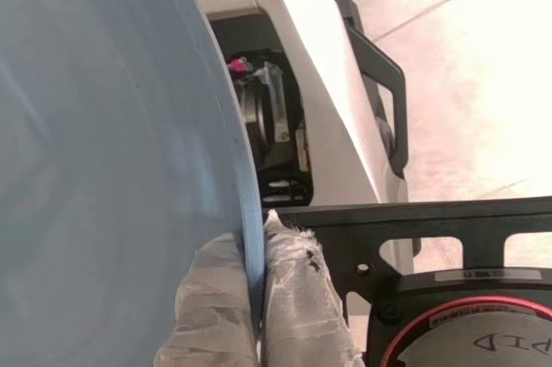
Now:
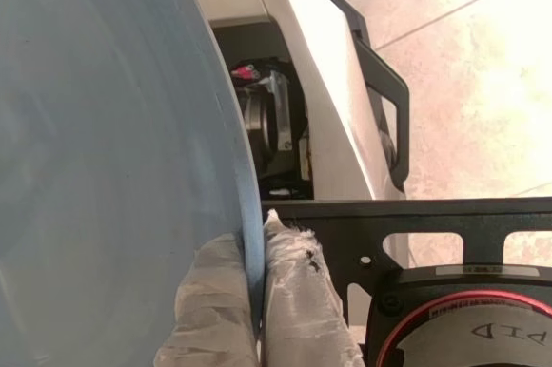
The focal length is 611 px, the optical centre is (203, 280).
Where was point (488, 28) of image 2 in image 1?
[483, 17]
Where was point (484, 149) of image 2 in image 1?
[483, 141]
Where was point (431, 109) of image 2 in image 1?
[427, 100]
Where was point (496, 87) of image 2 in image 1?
[493, 76]
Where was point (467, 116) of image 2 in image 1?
[465, 106]
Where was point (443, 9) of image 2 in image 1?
out of view
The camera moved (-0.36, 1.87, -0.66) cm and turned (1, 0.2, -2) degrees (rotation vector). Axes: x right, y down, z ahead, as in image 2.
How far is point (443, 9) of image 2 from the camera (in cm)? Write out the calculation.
Match in image 1: out of view, so can't triangulate
Estimated depth ≈ 94.1 cm
